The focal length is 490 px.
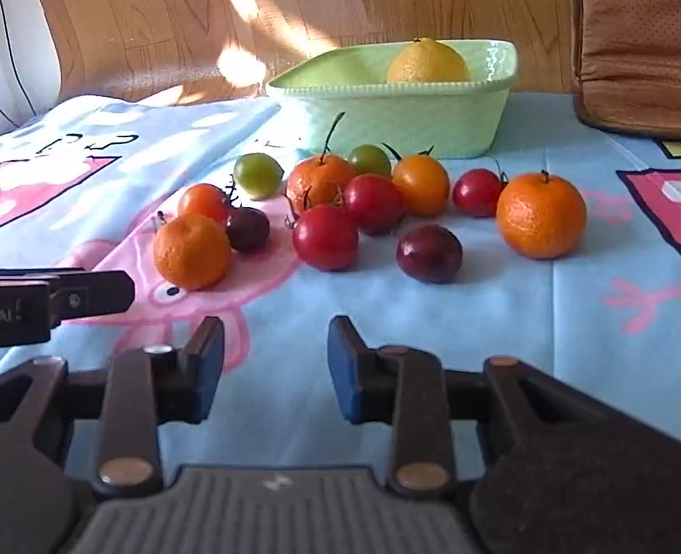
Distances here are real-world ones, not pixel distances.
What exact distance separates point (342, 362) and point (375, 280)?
0.395 ft

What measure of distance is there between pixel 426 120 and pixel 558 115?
147mm

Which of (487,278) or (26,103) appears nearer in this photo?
(487,278)

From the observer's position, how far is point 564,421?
0.076m

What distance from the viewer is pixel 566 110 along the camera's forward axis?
1.234 feet

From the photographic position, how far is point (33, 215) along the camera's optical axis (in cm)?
34.0

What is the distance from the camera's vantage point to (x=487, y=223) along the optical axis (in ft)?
0.816

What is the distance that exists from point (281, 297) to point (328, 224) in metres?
0.039

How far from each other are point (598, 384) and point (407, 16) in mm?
427

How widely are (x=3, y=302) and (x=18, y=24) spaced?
75.5 cm

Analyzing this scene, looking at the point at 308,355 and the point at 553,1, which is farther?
the point at 553,1

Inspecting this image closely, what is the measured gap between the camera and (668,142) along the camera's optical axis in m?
0.296

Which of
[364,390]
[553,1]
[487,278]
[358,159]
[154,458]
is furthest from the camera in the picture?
[553,1]

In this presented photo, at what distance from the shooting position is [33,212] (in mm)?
344

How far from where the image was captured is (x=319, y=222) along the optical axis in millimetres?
229

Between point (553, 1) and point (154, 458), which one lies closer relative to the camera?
point (154, 458)

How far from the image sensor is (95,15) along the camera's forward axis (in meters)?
0.560

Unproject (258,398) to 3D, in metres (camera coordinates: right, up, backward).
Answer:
(-0.029, -0.045, -0.180)

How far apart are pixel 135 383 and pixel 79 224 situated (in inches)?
11.03

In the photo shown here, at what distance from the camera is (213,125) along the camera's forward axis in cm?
44.9

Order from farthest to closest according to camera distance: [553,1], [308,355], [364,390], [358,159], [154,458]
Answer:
[553,1]
[358,159]
[308,355]
[364,390]
[154,458]

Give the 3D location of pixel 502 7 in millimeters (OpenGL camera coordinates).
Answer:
(169, 256, -424)

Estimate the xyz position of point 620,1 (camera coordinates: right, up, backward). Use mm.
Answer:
(272, 239, -361)
